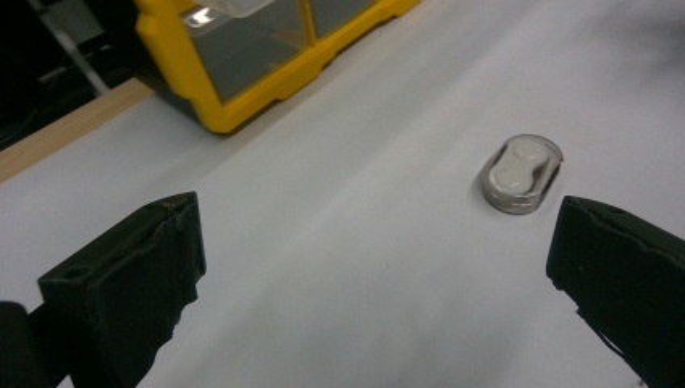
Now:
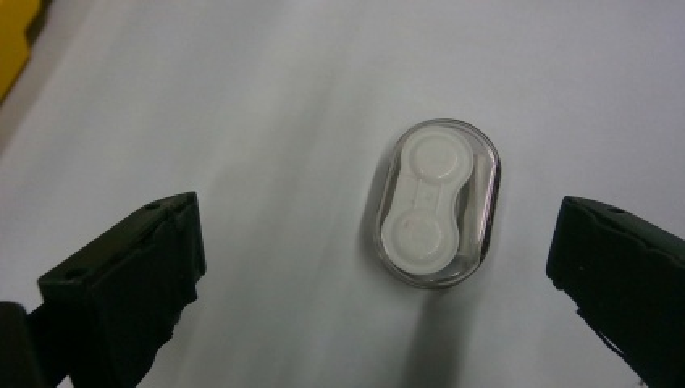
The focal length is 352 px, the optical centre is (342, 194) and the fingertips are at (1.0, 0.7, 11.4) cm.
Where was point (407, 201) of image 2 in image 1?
[507, 162]
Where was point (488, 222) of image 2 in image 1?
[545, 188]
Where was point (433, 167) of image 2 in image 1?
[525, 153]
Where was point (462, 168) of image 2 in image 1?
[541, 158]
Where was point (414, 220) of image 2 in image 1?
[509, 170]
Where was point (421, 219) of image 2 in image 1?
[513, 171]
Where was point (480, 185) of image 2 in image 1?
[548, 169]
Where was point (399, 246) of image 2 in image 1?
[498, 178]
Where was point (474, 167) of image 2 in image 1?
[547, 161]
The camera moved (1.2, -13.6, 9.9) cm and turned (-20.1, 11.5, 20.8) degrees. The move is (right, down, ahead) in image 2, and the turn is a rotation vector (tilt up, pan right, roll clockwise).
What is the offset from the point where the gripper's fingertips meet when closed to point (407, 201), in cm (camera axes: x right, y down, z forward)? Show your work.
Same point in image 1: (507, 162)
Lens distortion: small
With the camera's turn undone = (507, 162) rotated by (20.1, -11.5, -20.8) degrees = (397, -13)
Shift in y = -13 - 201 = -214 px
Pixels from centre = -13 - 194 = -207 px
Depth = (focal length * move down - pixels from centre * move ahead) / shift = (352 * (-13.6) - (-207) * 9.9) / (-214) = (-4787.2 - (-2049.3)) / (-214) = -2737.9 / (-214) = 12.8 cm
Right of the camera = (x - centre x) * depth / focal length = (407 - 342) * 12.8 / 352 = 2.4 cm
Down from the camera = (y - centre y) * depth / focal length = (201 - 194) * 12.8 / 352 = 0.3 cm
From the fingertips = (right, down, depth) - fingertips = (2.4, 0.3, 12.8) - (1.0, 0.7, 11.4) = (1.4, -0.4, 1.4) cm
Between the fingers? no
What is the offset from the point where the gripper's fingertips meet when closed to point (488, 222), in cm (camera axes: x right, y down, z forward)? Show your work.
Same point in image 1: (545, 188)
Lens distortion: small
With the camera's turn undone = (545, 188) rotated by (20.1, -11.5, -20.8) degrees = (438, 4)
Shift in y = 4 - 222 = -218 px
Pixels from centre = 4 - 194 = -190 px
Depth = (focal length * move down - pixels from centre * move ahead) / shift = (352 * (-13.6) - (-190) * 9.9) / (-218) = (-4787.2 - (-1881)) / (-218) = -2906.2 / (-218) = 13.3 cm
Right of the camera = (x - centre x) * depth / focal length = (488 - 342) * 13.3 / 352 = 5.5 cm
Down from the camera = (y - centre y) * depth / focal length = (222 - 194) * 13.3 / 352 = 1.1 cm
From the fingertips = (right, down, depth) - fingertips = (5.5, 1.1, 13.3) - (1.0, 0.7, 11.4) = (4.5, 0.4, 1.9) cm
Between the fingers? no
